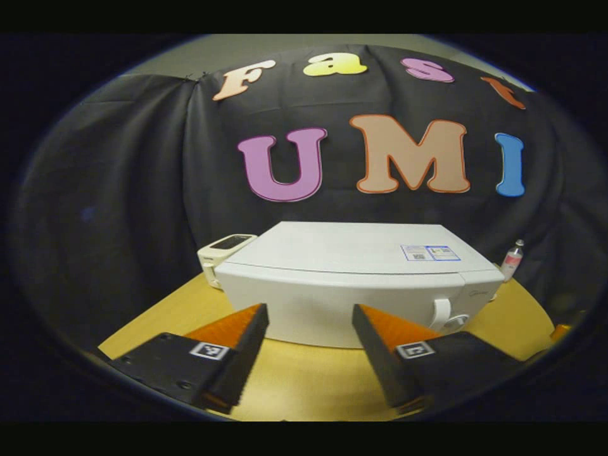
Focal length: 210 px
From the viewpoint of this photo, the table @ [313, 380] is 0.256m away.
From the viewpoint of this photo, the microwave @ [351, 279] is 0.225m away.
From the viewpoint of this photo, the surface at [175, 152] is 0.661m away.
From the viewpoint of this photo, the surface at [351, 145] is 0.516m away.
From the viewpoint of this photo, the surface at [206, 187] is 0.722m away.
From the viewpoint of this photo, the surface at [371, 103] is 0.476m away.
